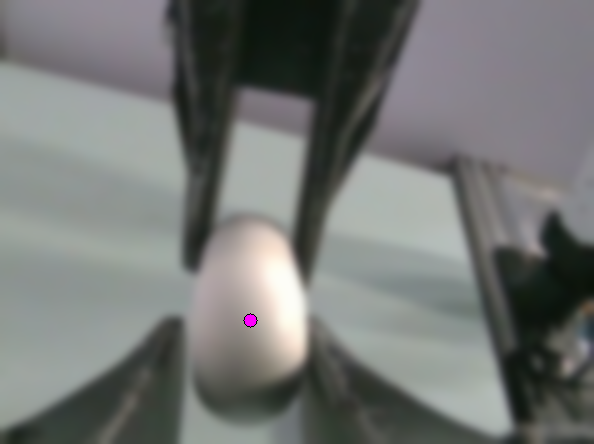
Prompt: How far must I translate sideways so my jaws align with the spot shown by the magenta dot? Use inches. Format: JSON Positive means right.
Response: {"right_in": 0.1}

